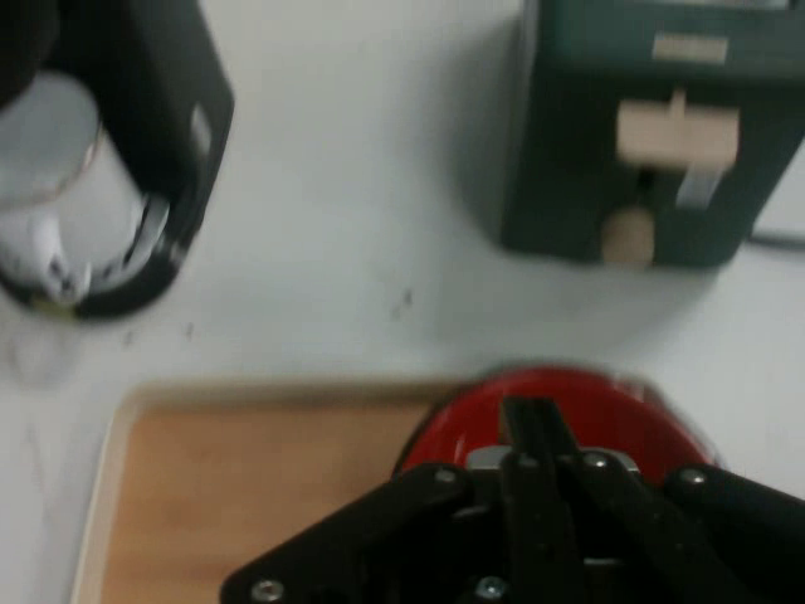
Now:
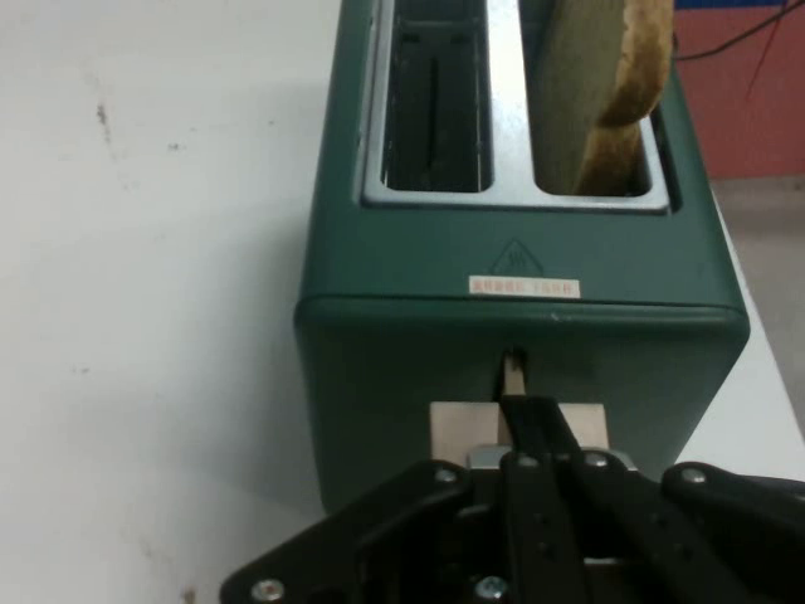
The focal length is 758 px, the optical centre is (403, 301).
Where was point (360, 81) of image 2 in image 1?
out of view
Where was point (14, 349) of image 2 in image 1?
[264, 132]
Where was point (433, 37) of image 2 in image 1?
out of view
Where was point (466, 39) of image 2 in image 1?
out of view
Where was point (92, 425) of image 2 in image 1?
[328, 186]
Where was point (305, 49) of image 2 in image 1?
out of view
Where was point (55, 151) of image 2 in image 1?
out of view
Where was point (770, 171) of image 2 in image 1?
out of view
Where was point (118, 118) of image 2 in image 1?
out of view
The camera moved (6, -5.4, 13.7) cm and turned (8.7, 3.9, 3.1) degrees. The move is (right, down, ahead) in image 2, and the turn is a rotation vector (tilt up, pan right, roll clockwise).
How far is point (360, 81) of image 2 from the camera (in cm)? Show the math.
Same point in image 1: out of view, so can't triangulate
Estimated depth ≈ 26.4 cm
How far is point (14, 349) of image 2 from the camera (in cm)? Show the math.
Same point in image 1: (264, 132)
Lens distortion: small
Without the rotation = (264, 132) rotated by (-8.7, -3.9, -3.1) degrees = (208, 257)
Shift in x = 208 - 14 = 194 px
Pixels from centre = 208 - 403 = -195 px
Depth = (focal length × move right - pixels from centre × move ahead) / shift = (758 × 6 - (-195) × 13.7) / 194 = (4548 - (-2671.5)) / 194 = 7219.5 / 194 = 37.2 cm
